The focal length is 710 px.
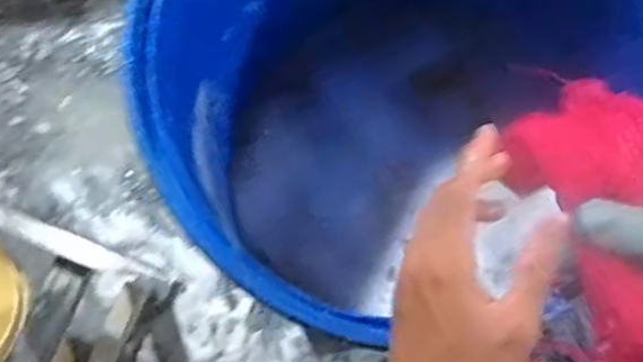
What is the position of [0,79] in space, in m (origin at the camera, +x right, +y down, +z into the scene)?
(-0.730, -0.232, 1.695)

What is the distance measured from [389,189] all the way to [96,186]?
75.2cm

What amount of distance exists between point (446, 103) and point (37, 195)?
954mm

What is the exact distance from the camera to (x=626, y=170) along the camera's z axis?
1.484 ft

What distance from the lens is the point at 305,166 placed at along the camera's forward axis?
48.23 inches

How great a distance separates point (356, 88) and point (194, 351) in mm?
712

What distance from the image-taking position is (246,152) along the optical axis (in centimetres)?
121.0

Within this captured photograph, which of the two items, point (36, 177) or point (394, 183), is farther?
point (36, 177)

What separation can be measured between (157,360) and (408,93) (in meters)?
0.81

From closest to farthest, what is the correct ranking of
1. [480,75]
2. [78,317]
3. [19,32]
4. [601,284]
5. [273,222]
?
[601,284] < [480,75] < [273,222] < [78,317] < [19,32]

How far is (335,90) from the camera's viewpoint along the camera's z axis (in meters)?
1.19

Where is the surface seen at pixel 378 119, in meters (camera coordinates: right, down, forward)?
(0.098, -0.103, 1.196)

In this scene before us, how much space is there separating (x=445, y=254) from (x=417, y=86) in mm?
775

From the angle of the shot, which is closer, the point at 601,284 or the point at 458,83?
the point at 601,284

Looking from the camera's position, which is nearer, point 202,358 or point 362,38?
point 362,38

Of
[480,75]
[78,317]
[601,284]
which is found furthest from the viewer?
[78,317]

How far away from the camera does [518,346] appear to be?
402 mm

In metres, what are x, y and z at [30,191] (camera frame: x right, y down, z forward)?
(-0.634, 0.025, 1.613)

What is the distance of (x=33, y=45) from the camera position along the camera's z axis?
172.7 centimetres

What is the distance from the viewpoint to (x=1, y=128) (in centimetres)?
167.7

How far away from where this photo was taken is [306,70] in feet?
3.86

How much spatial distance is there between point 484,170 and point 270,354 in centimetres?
122.6

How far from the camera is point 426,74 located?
45.13 inches
